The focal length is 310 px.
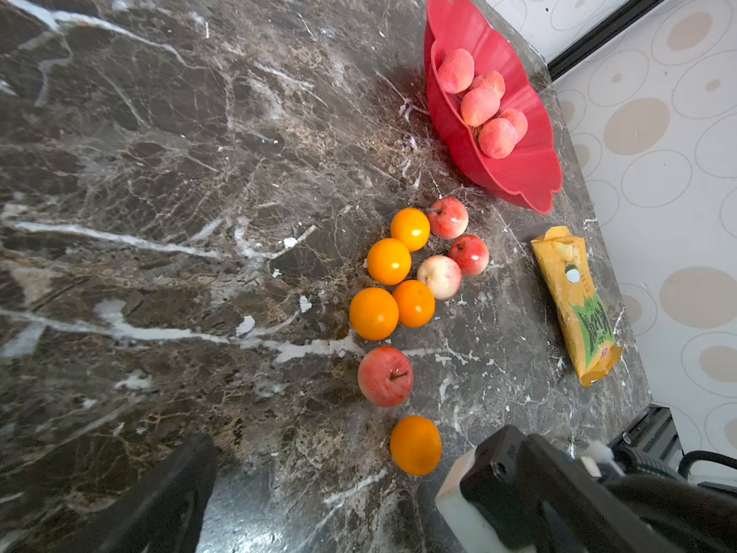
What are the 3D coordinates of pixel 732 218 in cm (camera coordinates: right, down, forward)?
(63.1, -9.5, 54.3)

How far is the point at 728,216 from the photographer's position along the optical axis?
54.7 cm

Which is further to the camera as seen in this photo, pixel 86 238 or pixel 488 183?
pixel 488 183

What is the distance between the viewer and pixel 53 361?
12.5cm

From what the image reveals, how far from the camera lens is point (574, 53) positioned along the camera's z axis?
706 mm

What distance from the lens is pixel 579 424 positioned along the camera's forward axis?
379 millimetres

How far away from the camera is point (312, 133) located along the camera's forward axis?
0.786 feet

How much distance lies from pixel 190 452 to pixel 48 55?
19.5cm

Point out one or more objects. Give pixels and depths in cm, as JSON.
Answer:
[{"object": "stemmed pink-red fruit", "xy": [385, 377], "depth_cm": 18.8}, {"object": "single orange fruit", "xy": [415, 445], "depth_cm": 19.2}]

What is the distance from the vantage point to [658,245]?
616 millimetres

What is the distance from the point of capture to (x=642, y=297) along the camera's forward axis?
2.078 feet

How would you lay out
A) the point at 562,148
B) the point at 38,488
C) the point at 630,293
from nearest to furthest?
the point at 38,488 < the point at 562,148 < the point at 630,293

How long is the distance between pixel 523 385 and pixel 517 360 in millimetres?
25

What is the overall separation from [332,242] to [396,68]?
221 millimetres

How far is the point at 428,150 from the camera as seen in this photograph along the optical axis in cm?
33.1

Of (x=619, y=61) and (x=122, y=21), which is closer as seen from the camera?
(x=122, y=21)

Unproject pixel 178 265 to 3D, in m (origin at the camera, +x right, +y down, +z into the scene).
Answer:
(-0.100, -0.005, 0.162)

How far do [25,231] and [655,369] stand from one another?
0.883 metres
